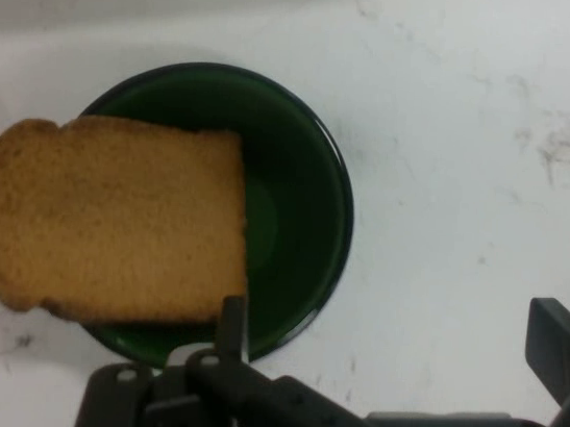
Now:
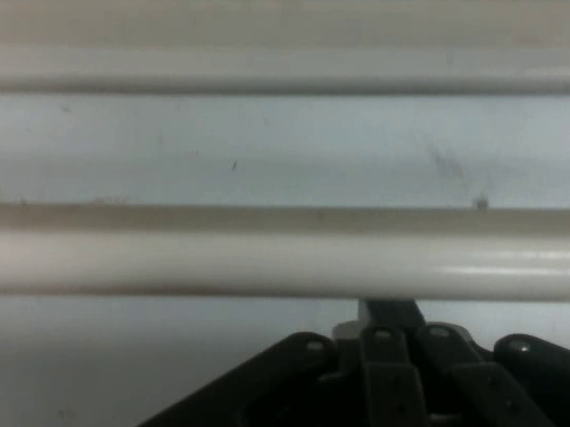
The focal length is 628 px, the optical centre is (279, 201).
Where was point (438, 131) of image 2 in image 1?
out of view
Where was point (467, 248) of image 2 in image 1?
out of view
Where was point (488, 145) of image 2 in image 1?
out of view
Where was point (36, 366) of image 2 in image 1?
out of view
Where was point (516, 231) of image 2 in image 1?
out of view
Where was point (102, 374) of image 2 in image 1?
out of view
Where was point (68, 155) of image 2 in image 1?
out of view
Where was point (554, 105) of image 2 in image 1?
out of view
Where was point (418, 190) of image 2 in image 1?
out of view
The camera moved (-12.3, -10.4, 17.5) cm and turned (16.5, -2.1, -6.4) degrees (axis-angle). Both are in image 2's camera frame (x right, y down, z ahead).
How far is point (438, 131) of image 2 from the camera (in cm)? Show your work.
In image 1: out of view, so can't triangulate
Depth ≈ 27.6 cm
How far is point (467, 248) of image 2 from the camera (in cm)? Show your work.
In image 1: out of view, so can't triangulate
Depth ≈ 13.2 cm
